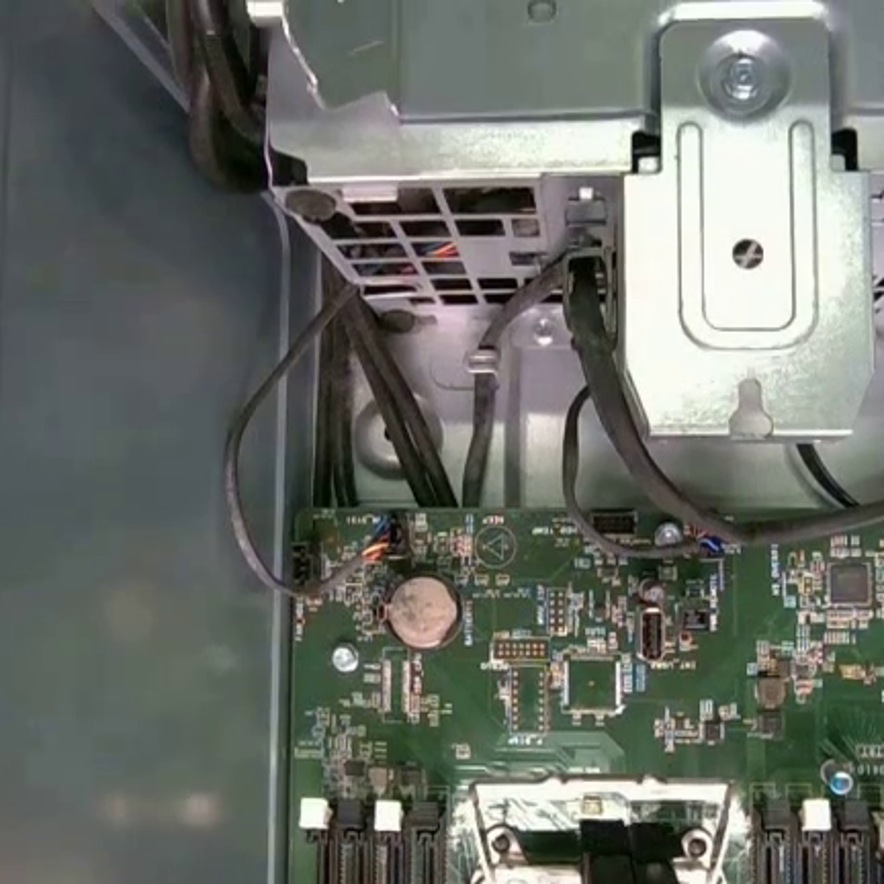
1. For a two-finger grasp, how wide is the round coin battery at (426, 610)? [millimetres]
22 mm
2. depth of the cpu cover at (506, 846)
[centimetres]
23 cm
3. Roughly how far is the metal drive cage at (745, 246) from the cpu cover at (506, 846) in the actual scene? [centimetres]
17 cm
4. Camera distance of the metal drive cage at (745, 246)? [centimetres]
16 cm
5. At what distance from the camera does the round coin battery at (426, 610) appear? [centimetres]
23 cm
